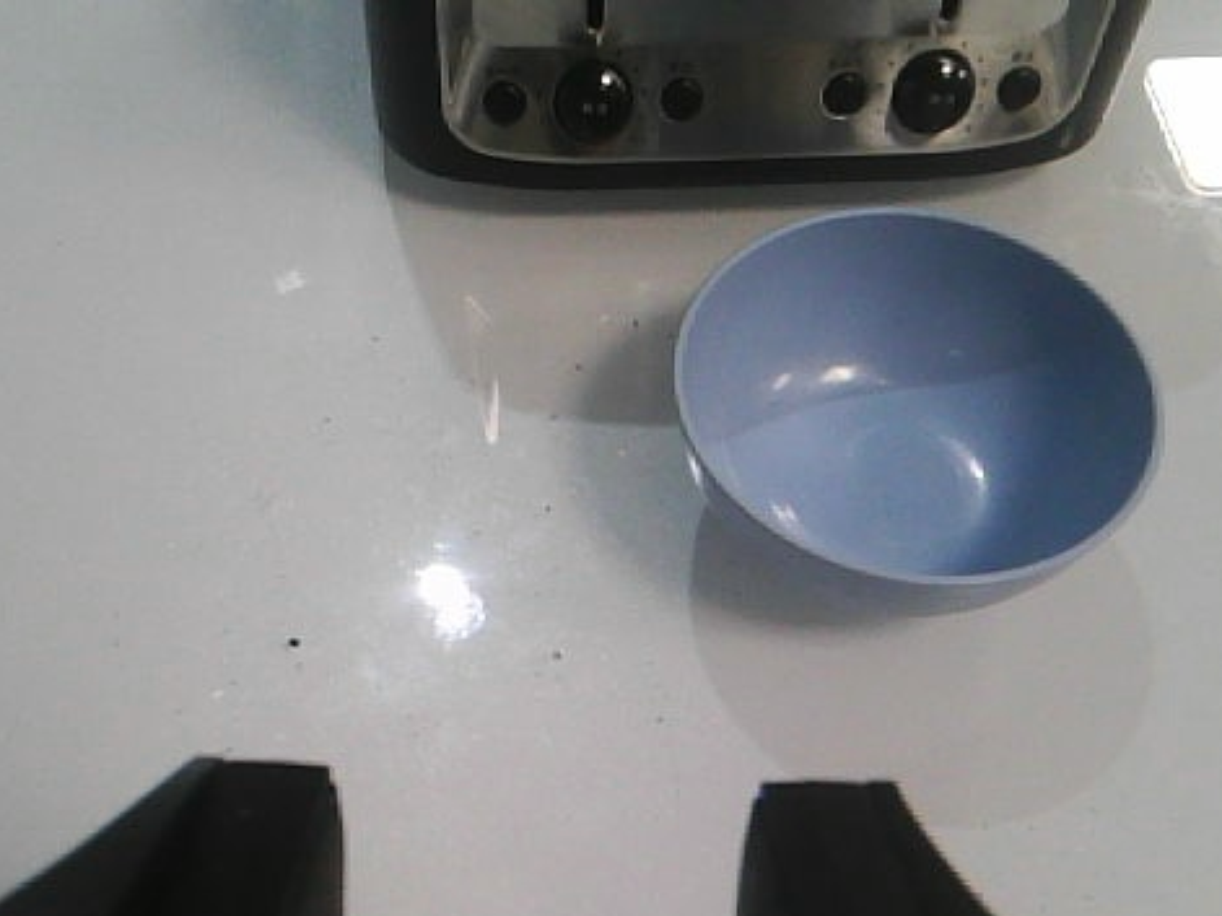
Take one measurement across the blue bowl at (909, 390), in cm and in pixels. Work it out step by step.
Physical span ~ 13.3 cm
Opposite edges: (704, 285), (1124, 513)
Span in the image = sqrt((1124 - 704)**2 + (513 - 285)**2) = 478 px
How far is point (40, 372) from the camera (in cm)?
43.4
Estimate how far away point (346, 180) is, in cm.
48.3
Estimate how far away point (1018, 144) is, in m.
0.449
